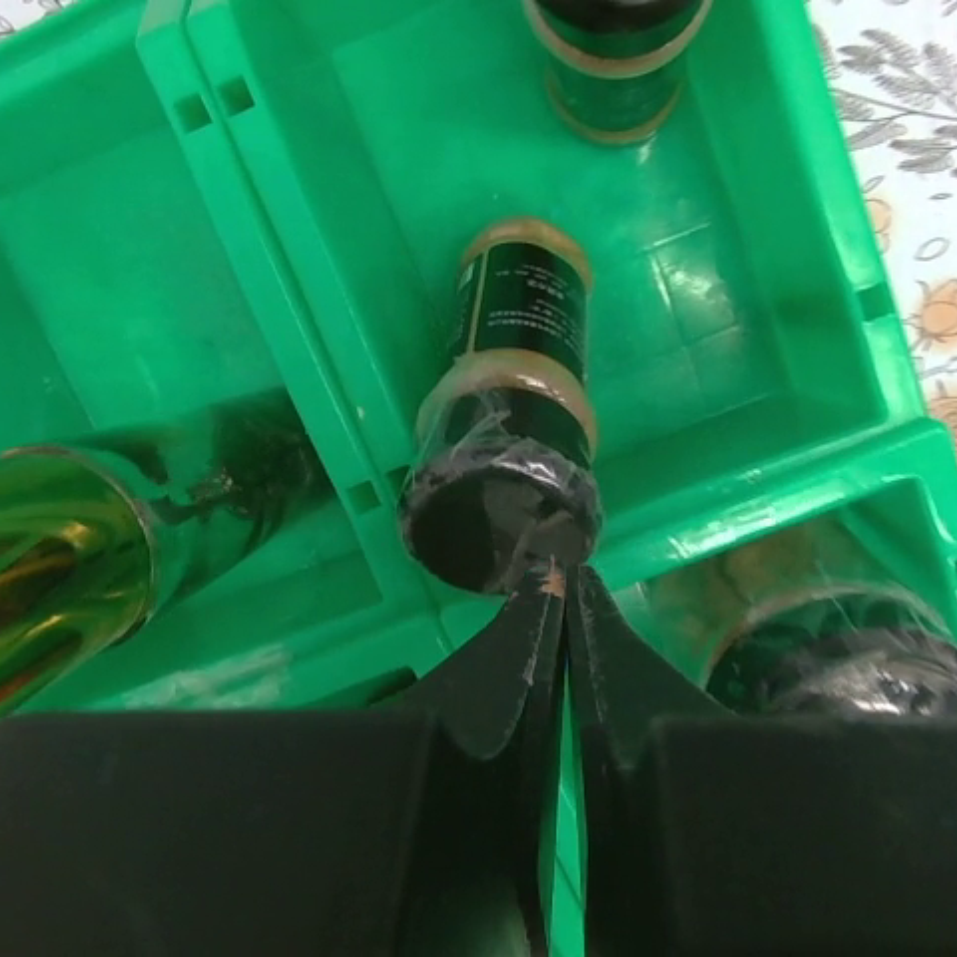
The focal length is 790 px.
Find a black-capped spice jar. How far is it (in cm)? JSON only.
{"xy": [501, 499], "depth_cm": 14.8}
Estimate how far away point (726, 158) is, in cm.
22.8
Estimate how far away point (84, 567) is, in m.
0.13
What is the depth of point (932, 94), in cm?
22.9
